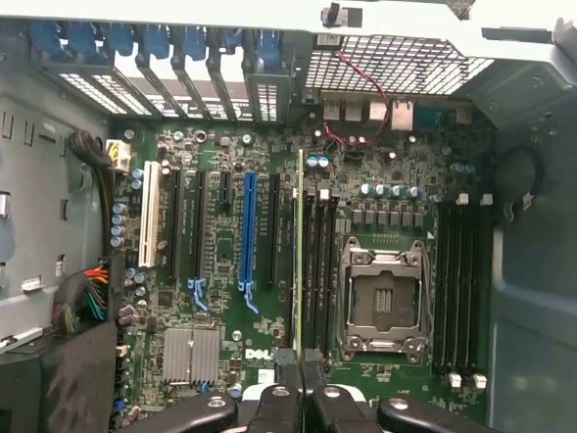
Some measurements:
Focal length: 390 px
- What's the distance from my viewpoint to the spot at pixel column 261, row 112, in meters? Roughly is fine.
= 0.29
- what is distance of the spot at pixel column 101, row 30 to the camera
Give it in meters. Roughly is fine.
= 0.21
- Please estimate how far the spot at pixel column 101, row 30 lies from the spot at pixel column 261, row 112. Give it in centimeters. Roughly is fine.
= 12
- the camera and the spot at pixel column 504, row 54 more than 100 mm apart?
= yes
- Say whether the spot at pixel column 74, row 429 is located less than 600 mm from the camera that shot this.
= yes
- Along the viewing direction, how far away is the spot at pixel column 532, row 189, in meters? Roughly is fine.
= 0.28
